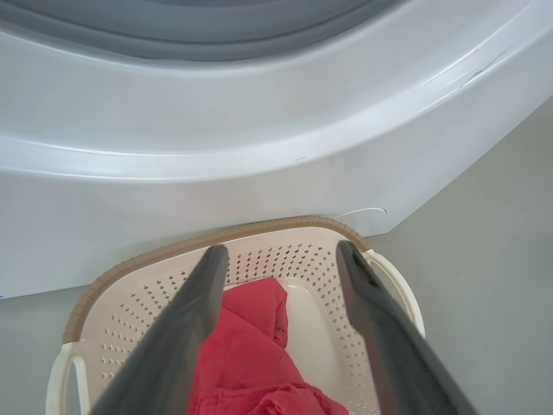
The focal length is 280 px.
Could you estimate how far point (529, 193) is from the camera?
554 mm

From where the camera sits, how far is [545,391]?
358mm

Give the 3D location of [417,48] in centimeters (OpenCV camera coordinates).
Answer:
(8.2, -9.2, 15.4)

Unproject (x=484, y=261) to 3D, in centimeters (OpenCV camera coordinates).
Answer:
(34.4, 9.0, 44.7)

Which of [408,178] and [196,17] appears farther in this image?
[408,178]

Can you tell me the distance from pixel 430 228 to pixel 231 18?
0.453 m

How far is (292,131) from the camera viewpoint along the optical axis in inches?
7.56

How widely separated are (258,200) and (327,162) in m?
0.065

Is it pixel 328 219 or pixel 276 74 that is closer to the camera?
pixel 276 74

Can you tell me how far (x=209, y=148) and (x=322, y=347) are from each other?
257 mm

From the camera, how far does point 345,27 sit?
5.28 inches

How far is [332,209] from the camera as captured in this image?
29.2 cm

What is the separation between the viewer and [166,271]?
251mm

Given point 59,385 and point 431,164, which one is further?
point 431,164

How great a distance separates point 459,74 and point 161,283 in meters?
0.282

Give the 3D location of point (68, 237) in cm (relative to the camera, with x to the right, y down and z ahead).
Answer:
(-15.5, 2.2, 21.3)

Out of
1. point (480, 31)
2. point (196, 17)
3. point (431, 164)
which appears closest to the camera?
point (196, 17)

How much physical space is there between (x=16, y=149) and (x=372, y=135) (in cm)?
20.8

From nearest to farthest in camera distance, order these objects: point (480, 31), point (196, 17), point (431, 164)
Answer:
point (196, 17), point (480, 31), point (431, 164)

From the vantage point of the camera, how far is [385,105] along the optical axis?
0.184 metres

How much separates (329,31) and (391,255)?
0.358 meters

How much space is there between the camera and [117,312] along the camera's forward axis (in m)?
0.247

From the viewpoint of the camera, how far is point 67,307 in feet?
1.029
